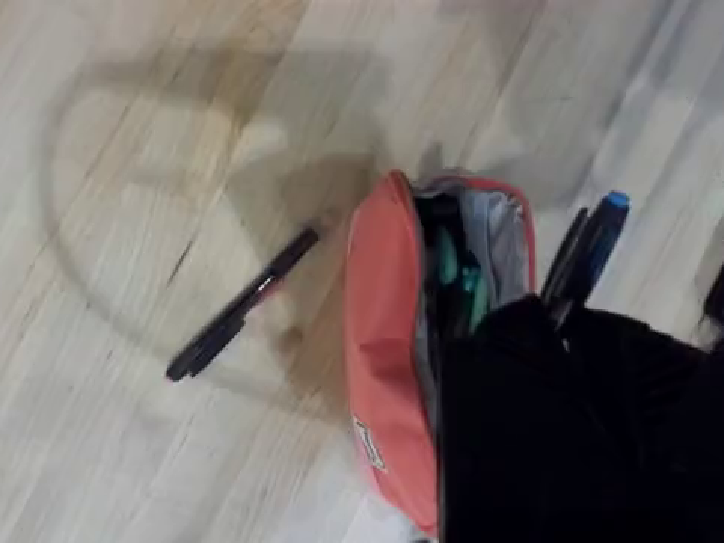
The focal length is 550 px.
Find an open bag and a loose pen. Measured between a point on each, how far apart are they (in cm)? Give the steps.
Open bag: at (395, 347), depth ≈ 31.6 cm
Loose pen: at (242, 303), depth ≈ 35.0 cm
Offset in the image plane ≈ 10.3 cm
Depth offset = 35.0 - 31.6 = 3.4 cm
Distance = sqrt(offset in the image plane^2 + depth offset^2) = sqrt(10.3^2 + 3.4^2) = 10.8 cm
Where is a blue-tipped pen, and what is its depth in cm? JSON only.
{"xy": [592, 248], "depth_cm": 19.0}
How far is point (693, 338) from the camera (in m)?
0.467
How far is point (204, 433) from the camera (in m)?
0.359
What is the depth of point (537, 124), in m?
0.396
